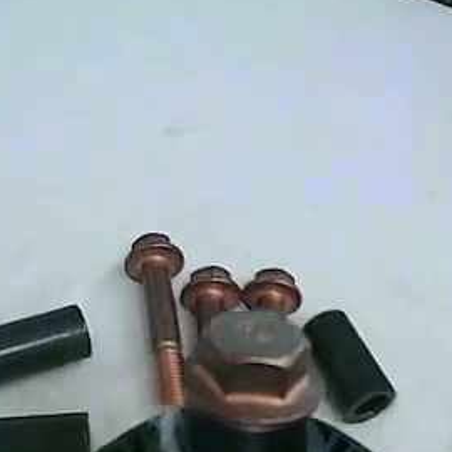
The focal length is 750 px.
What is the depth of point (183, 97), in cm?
33.7
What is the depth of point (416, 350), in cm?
26.2
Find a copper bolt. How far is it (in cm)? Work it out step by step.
Position in the image: (275, 293)
Edge pixels: (246, 284), (300, 296)
Span in the image = √((300 - 246)² + (296 - 284)²) = 55 px
Real span ≈ 2.0 cm
Depth = focal length × real span / span in the image = 750 × 2.0 / 55 = 27.3 cm
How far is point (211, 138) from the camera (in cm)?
32.1
